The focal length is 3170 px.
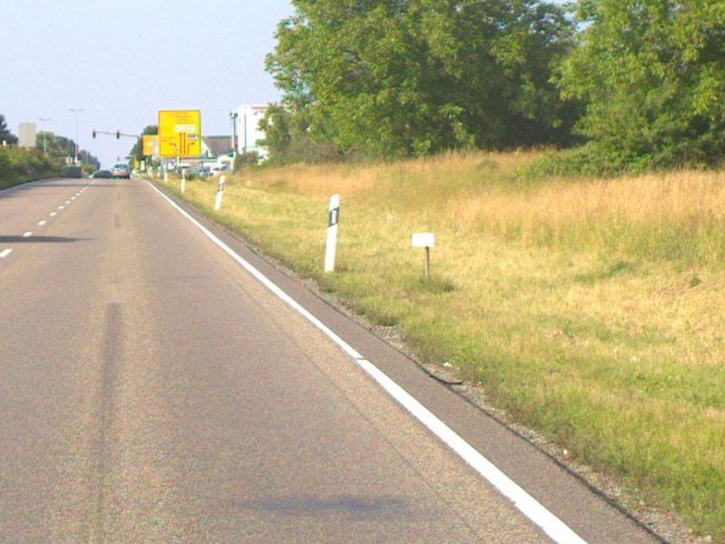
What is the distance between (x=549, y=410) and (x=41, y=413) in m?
3.09

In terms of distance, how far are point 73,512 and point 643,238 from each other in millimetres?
30814

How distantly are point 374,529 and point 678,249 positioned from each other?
27.6 metres

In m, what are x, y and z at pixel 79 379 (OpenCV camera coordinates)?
(-1.93, 0.73, 21.65)

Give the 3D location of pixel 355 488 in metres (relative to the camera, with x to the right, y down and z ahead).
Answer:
(-0.03, 1.01, 14.87)

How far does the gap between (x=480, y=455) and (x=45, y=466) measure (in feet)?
7.65

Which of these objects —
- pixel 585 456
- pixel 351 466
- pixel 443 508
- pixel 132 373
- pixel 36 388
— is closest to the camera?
pixel 443 508

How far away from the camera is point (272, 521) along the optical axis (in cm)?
1350

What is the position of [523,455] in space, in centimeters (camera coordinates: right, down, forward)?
(84, 95, 1659)

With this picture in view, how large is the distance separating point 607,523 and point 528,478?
75.4 inches

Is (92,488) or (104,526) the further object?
(92,488)

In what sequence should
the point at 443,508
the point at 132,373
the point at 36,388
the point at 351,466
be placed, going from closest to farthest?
the point at 443,508 < the point at 351,466 < the point at 36,388 < the point at 132,373

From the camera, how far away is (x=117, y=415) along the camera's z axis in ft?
61.3

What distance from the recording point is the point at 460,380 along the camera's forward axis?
73.5ft

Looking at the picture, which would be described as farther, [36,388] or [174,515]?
[36,388]

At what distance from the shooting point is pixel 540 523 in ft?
44.5

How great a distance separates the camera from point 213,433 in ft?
58.3

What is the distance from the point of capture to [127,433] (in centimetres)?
1759

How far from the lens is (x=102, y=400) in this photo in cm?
1985

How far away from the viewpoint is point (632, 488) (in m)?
15.8

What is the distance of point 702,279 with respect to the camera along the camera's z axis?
36.7 m

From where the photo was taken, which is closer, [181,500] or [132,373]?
[181,500]

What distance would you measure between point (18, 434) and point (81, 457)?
144 cm
